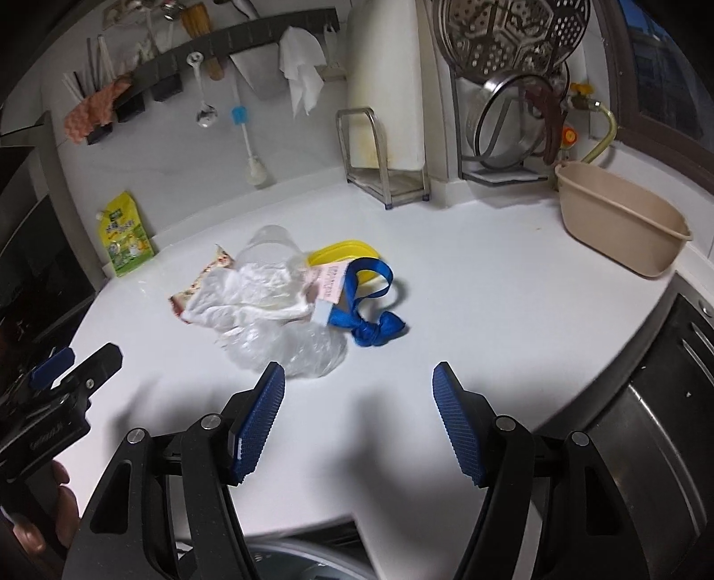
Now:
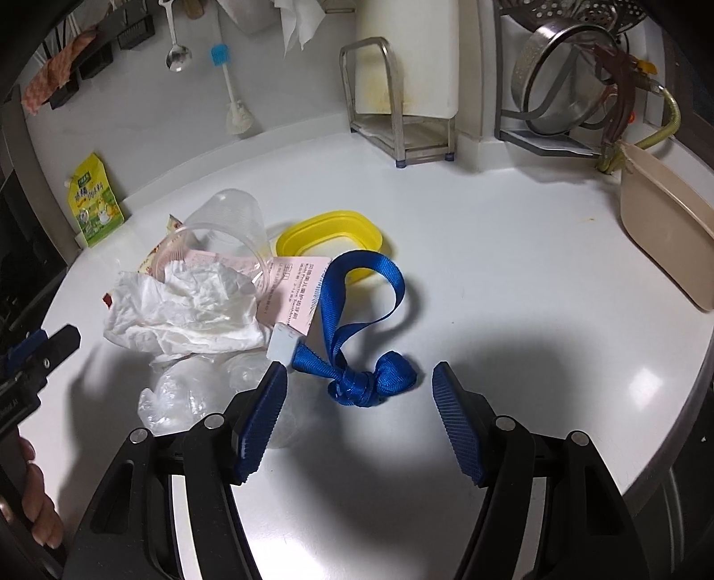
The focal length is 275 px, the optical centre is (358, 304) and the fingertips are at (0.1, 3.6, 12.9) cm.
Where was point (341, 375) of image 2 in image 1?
[359, 323]
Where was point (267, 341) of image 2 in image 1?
[312, 310]
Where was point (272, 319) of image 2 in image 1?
[313, 299]
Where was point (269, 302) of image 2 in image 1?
[309, 292]
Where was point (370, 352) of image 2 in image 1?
[375, 315]
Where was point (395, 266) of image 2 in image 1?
[387, 265]
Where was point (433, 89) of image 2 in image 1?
[407, 148]
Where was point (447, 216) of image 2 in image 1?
[423, 240]
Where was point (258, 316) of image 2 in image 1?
[306, 296]
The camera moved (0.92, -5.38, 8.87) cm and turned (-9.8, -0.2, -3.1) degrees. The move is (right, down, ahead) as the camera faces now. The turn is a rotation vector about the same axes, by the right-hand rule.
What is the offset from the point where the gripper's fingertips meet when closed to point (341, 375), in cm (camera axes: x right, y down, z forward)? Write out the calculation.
Same point in image 1: (359, 323)
Lens distortion: small
Corrected for the turn = (359, 323) rotated by (9.8, 0.2, 3.1) degrees = (360, 276)
Disparity in y = 276 − 375 = -99 px
Pixels from centre = 276 − 304 = -28 px
Depth = (focal length × move down − pixels from centre × move ahead) / disparity = (275 × (-5.38) − (-28) × 8.87) / (-99) = (-1479.5 − (-248.36)) / (-99) = -1231.14 / (-99) = 12.4 cm
Right of the camera = (x − centre x) × depth / focal length = (341 − 358) × 12.4 / 275 = -0.8 cm
Down from the camera = (y − centre y) × depth / focal length = (375 − 304) × 12.4 / 275 = 3.2 cm
Offset = (right, down, depth) − fingertips = (-0.8, 3.2, 12.4) − (0.1, 3.6, 12.9) = (-0.9, -0.4, -0.5) cm
Between the fingers? yes
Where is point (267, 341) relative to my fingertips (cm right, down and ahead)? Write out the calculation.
Same point in image 1: (312, 310)
Lens distortion: small
Corrected for the turn = (312, 310) rotated by (9.8, 0.2, 3.1) degrees = (313, 260)
Disparity in y = 260 − 341 = -81 px
Pixels from centre = 260 − 304 = -44 px
Depth = (focal length × move down − pixels from centre × move ahead) / disparity = (275 × (-5.38) − (-44) × 8.87) / (-81) = (-1479.5 − (-390.28)) / (-81) = -1089.22 / (-81) = 13.4 cm
Right of the camera ≈ -4.7 cm
Down from the camera ≈ 1.9 cm
Offset = (right, down, depth) − fingertips = (-4.7, 1.9, 13.4) − (0.1, 3.6, 12.9) = (-4.8, -1.7, 0.5) cm
Between the fingers? maybe
